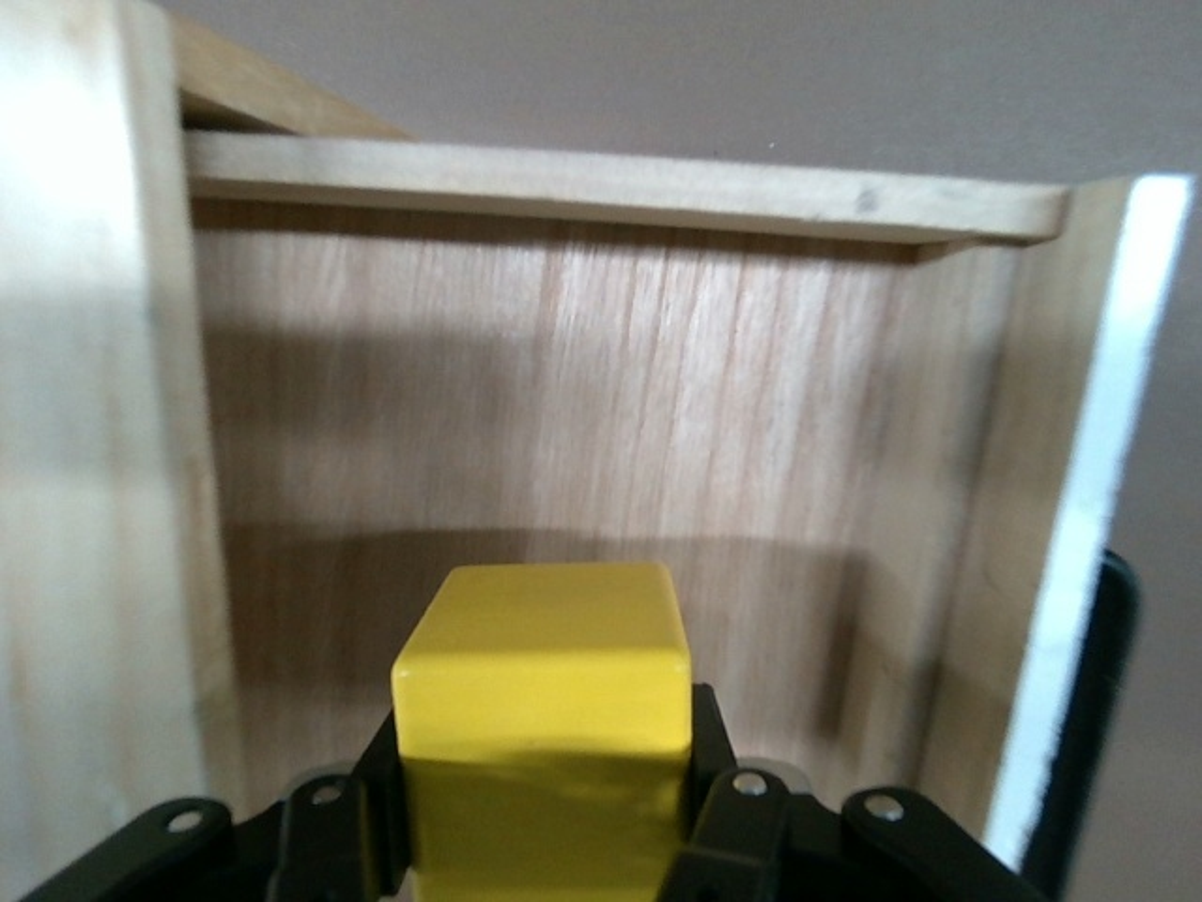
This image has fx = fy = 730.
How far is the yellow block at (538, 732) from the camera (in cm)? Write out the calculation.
Physical size ≈ 4.9 cm
Edges: (395, 732), (692, 732)
Size in pixels = 692 − 395 = 297 px
Depth = focal length × physical size ÷ size in pixels = 730 × 4.9 ÷ 297 = 12.0 cm
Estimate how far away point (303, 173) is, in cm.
12.9
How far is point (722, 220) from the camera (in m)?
0.139
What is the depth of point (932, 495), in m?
0.162
